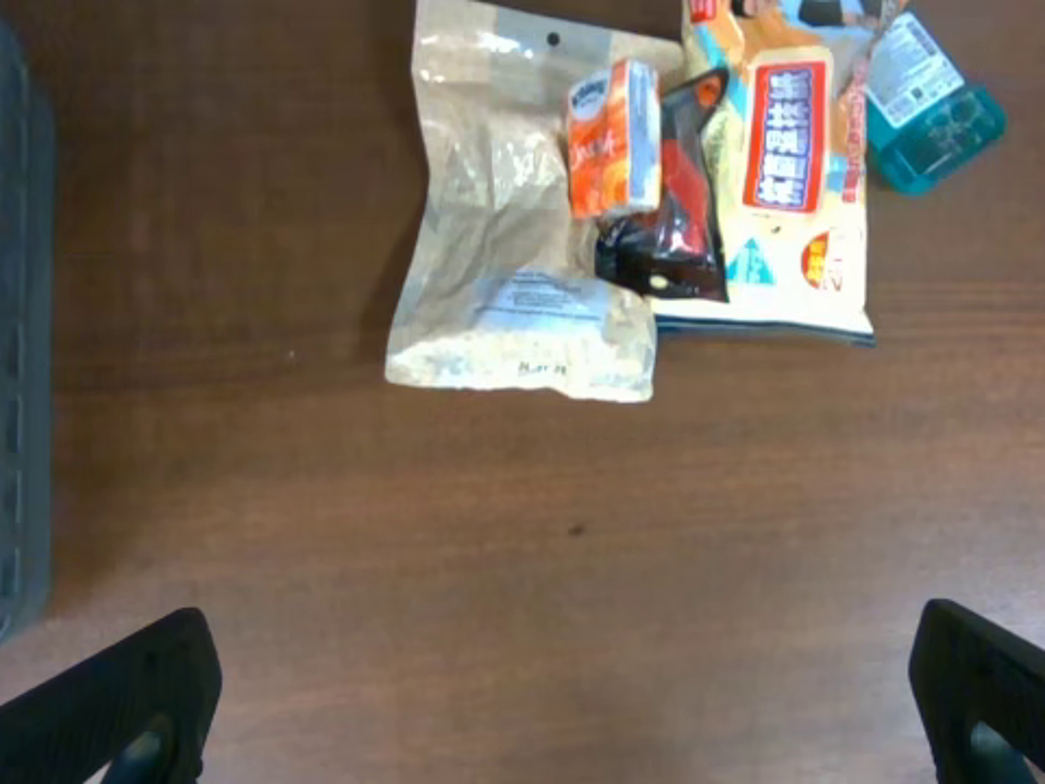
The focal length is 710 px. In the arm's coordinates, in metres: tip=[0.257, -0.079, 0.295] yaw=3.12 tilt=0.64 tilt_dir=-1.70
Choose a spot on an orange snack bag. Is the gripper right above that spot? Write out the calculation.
Orange snack bag: pixel (615, 99)
Spot straight below the gripper: (523, 550)
Gap right in the image ≈ 0.040 m
Gap up in the image ≈ 0.231 m
Image right, in the arm's axes = (cos(yaw), sin(yaw)) = (cos(3.12), sin(3.12)) = (-1.000, 0.022)
Image up, in the arm's axes = (-sin(yaw), cos(yaw)) = (-0.022, -1.000)
Move = gap right · image right + gap up · image up = 0.040 · (-1.000, 0.022) + 0.231 · (-0.022, -1.000) = (-0.045, -0.230) m
New position = tip + move = (0.257, -0.079) + (-0.045, -0.230) = (0.212, -0.309) m
Distance to move = √((-0.045)² + (-0.230)²) = 0.234 m
Lined up (within 0.02 m)? 0.234 ≥ 0.02, so no
